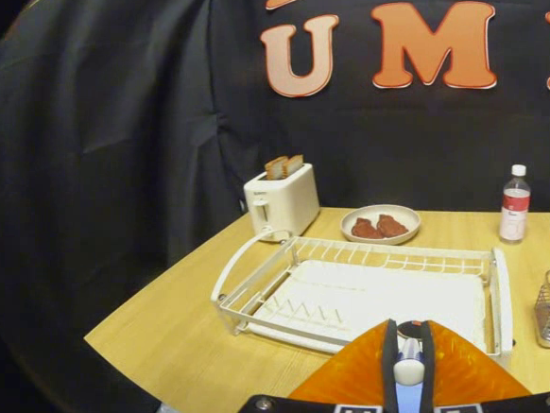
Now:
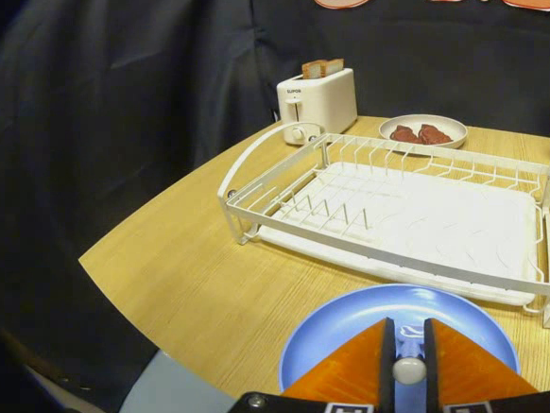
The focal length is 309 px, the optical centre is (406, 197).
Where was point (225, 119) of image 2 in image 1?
[195, 209]
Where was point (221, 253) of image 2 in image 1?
[218, 345]
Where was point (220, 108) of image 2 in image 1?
[189, 198]
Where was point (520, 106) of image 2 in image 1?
[467, 184]
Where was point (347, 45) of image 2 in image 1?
[304, 135]
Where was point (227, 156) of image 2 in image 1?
[204, 251]
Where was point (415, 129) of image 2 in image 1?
[373, 221]
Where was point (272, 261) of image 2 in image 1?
[265, 348]
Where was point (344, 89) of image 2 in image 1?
[305, 185]
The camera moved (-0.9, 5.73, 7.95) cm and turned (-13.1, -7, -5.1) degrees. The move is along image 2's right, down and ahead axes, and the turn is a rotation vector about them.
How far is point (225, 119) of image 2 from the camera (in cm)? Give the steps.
Match in image 1: (195, 209)
Lens distortion: too large to triangulate
Depth by eye: about 83.8 cm
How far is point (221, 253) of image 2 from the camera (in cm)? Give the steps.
Match in image 1: (218, 345)
Lens distortion: too large to triangulate
Depth by eye: about 35.4 cm
